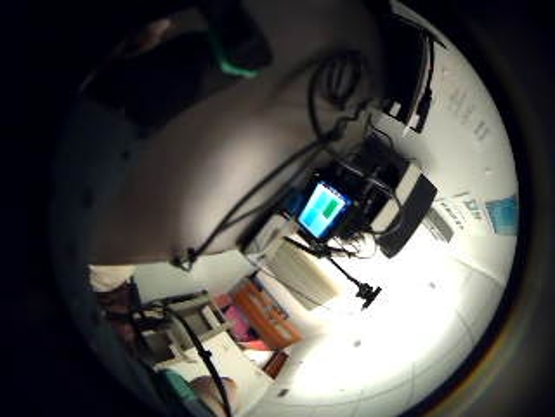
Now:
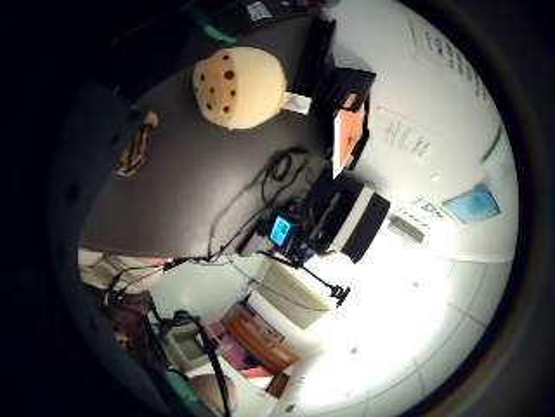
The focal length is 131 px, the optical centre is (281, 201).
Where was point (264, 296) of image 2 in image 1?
[273, 272]
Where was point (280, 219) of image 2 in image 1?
[322, 189]
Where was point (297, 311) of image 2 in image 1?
[304, 291]
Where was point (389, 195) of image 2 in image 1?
[434, 181]
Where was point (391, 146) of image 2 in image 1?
[453, 118]
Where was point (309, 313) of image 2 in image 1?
[316, 296]
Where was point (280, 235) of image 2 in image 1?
[318, 218]
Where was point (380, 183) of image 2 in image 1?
[429, 163]
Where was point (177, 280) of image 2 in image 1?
hidden
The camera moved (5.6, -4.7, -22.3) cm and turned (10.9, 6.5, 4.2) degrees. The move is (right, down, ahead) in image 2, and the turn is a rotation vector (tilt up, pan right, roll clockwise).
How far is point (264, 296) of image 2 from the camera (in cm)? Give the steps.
Same point in image 1: (273, 272)
Lens distortion: too large to triangulate
Depth ~ 278.2 cm
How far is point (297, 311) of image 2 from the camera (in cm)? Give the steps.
Same point in image 1: (304, 291)
Lens distortion: too large to triangulate
Depth ~ 234.9 cm
